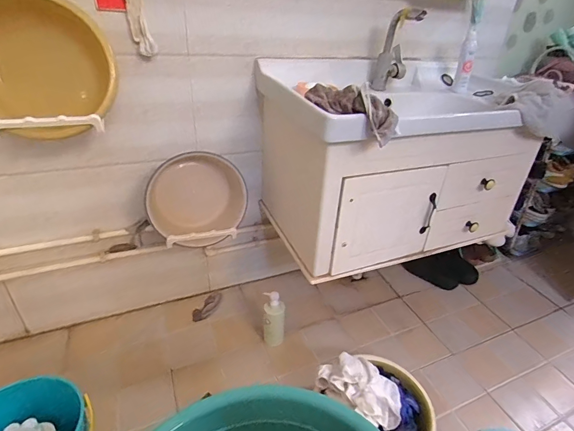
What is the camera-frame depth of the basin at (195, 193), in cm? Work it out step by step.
Opposite edges: (144, 199), (248, 199)
Real span parallel to the image plane: about 30.8 cm
Apparent span = 248 - 144 = 104 px
Focal length: about 360 px
Distance = focal length * real span / apparent span = 360 * 30.8 / 104 = 106.6 cm
